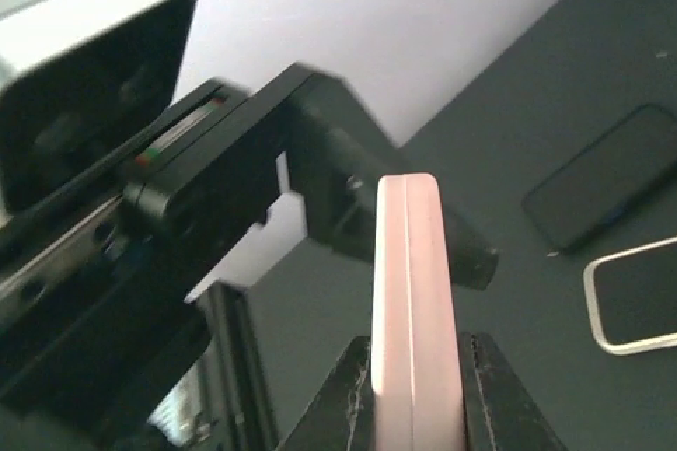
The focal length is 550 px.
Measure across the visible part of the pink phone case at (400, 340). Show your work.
Physical size ≈ 1.2 cm
Edge pixels: (371, 341), (455, 340)
Size in pixels = sqrt((455 - 371)^2 + (341 - 340)^2) = 84 px
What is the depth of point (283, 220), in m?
0.706
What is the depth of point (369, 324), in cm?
54.6
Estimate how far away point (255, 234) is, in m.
0.710
